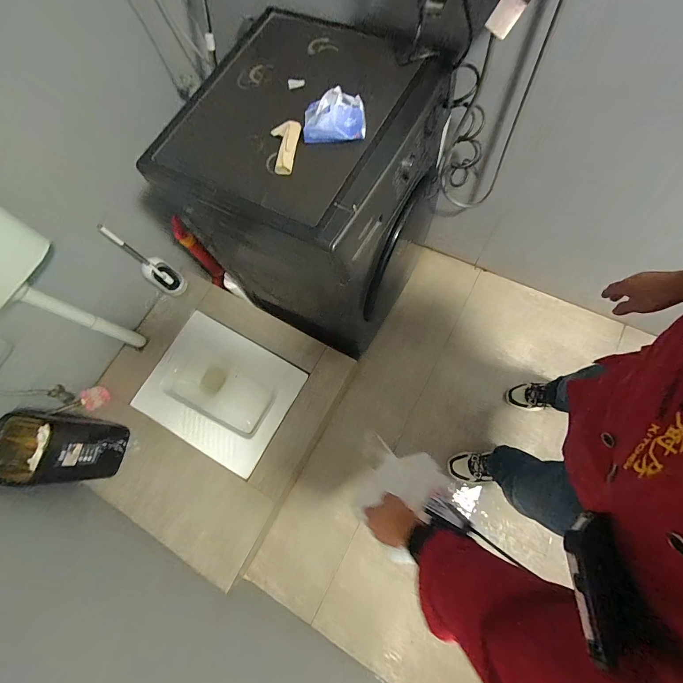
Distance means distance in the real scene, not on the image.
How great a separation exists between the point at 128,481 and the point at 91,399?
364mm

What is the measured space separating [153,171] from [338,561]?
1337 mm

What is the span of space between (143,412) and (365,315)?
99.3 cm

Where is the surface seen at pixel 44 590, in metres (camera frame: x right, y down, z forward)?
(-0.840, 0.705, 0.947)

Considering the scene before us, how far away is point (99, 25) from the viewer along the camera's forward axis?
96.3 cm

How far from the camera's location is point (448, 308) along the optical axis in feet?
4.990

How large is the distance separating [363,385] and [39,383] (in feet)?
3.871

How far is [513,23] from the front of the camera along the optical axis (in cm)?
56.6

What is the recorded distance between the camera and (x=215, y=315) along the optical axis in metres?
1.427

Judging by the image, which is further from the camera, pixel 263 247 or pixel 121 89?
pixel 121 89

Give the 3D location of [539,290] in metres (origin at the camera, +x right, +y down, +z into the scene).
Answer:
(0.868, -0.224, 1.470)

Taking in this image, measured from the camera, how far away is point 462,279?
1548 millimetres

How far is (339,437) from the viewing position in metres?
1.310

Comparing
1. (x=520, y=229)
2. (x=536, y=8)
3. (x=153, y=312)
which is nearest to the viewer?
(x=536, y=8)

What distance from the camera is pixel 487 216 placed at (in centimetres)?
131.0

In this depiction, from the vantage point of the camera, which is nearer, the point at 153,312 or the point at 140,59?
the point at 140,59

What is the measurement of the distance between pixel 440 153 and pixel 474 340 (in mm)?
783

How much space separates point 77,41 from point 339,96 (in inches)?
35.60

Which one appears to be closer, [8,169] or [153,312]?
[8,169]

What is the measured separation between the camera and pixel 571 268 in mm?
1355

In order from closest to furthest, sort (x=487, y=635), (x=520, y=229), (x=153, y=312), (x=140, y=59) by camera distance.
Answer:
(x=487, y=635)
(x=140, y=59)
(x=520, y=229)
(x=153, y=312)

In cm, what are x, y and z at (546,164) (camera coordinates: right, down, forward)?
(65.4, -56.4, 106.6)

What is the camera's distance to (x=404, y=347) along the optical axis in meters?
1.445
